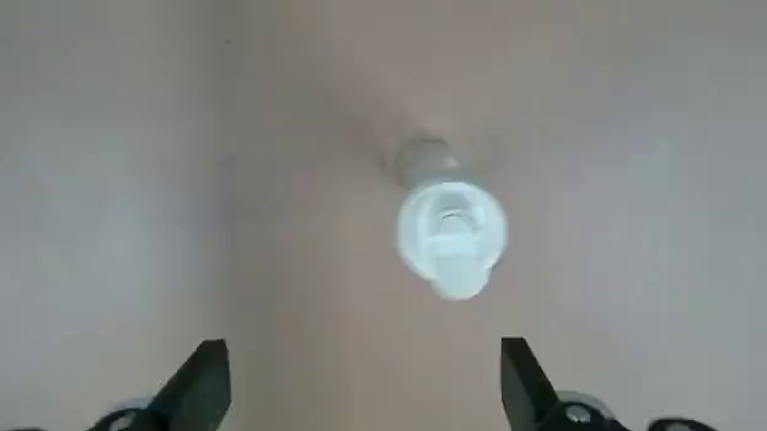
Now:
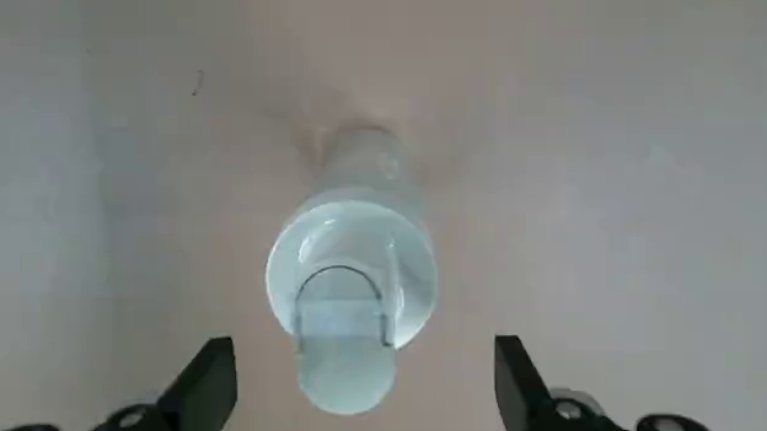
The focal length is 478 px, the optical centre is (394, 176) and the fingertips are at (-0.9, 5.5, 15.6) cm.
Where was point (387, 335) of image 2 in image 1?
[484, 257]
